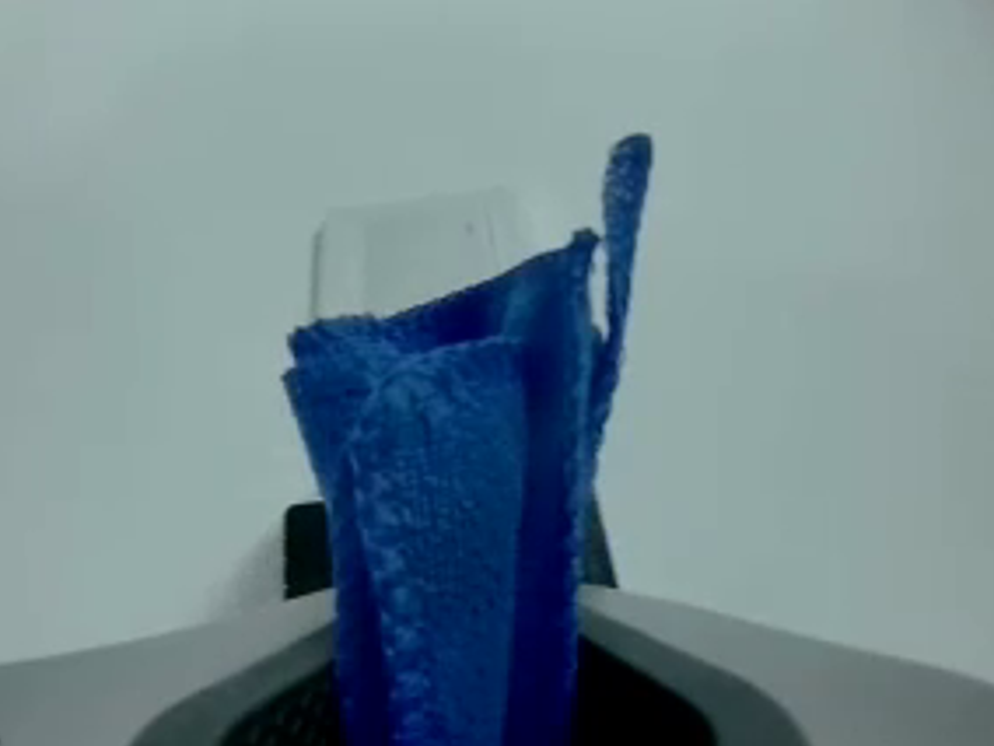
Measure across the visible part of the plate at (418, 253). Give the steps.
Actual size: about 8.9 cm
Edge pixels: (309, 270), (541, 237)
Apparent size = sqrt((541 - 309)^2 + (270 - 237)^2) = 234 px
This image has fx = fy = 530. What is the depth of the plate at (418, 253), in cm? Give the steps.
Depth = focal length * actual size / apparent size = 530 * 8.9 / 234 = 20.2 cm
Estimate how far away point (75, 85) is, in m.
0.305
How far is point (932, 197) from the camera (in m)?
0.226
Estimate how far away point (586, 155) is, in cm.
23.6
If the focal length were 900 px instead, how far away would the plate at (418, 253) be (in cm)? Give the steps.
Depth = focal length * actual size / apparent size = 900 * 8.9 / 234 = 34.2 cm
